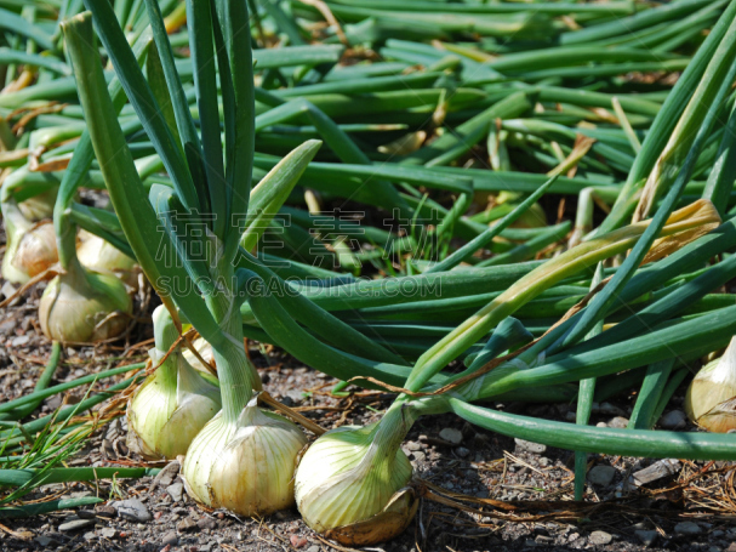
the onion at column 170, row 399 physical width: 61 mm
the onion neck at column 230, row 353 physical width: 19 mm
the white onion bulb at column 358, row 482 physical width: 76 mm
